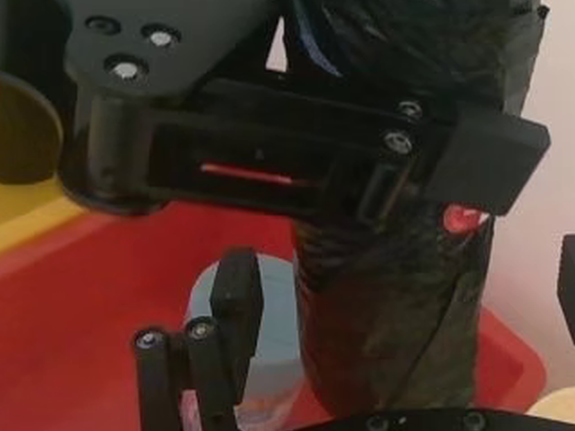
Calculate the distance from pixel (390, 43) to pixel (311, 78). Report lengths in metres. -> approximately 0.015 m
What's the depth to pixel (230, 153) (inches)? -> approximately 4.2 in
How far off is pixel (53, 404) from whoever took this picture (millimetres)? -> approximately 307 mm
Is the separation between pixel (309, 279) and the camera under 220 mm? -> yes
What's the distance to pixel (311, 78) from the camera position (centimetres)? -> approximately 11.8 cm
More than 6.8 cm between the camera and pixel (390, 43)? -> yes
